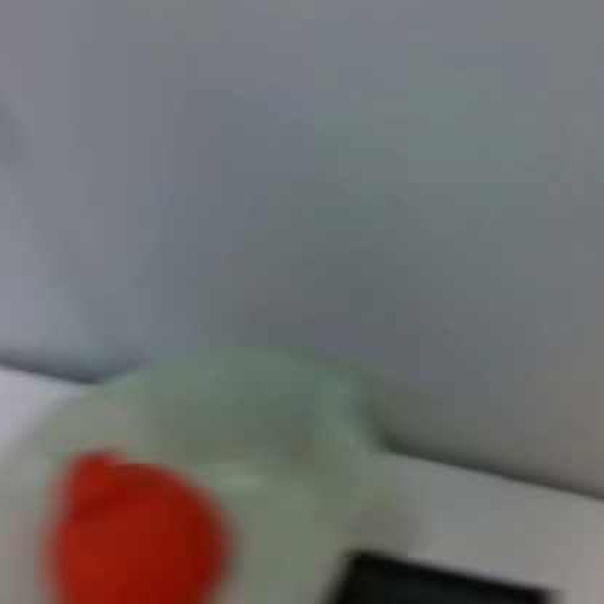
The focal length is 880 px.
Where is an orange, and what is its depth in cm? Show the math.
Pixel: (129, 533)
Endpoints: (53, 529), (223, 529)
Apparent span = 223 - 53 = 170 px
Real span ≈ 8.1 cm
Distance = focal length * real span / apparent span = 880 * 8.1 / 170 = 41.9 cm
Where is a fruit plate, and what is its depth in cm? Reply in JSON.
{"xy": [263, 408], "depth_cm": 48.1}
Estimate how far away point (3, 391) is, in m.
0.615
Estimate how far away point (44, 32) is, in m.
0.424
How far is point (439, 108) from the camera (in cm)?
35.4
